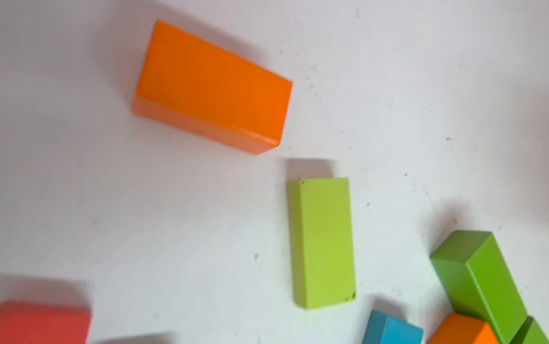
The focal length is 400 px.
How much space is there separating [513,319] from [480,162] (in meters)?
0.10

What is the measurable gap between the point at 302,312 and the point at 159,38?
0.14m

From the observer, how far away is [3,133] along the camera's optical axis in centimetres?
16.4

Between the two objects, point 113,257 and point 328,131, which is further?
point 328,131

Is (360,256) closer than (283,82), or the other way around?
(283,82)

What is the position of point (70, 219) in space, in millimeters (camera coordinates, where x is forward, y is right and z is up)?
(169, -80, -18)

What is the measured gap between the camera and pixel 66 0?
176mm

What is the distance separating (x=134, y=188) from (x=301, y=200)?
0.07 meters

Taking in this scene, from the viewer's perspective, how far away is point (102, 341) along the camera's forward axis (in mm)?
169

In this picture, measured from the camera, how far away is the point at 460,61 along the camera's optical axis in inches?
10.50

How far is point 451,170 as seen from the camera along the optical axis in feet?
0.83

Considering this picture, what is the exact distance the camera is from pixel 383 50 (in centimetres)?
24.0

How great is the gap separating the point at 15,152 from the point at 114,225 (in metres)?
0.04

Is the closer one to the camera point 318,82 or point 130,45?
point 130,45

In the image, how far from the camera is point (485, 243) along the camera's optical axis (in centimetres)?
22.1

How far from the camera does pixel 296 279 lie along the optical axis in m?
0.20

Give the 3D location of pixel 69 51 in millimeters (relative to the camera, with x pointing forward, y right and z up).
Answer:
(175, -81, 45)
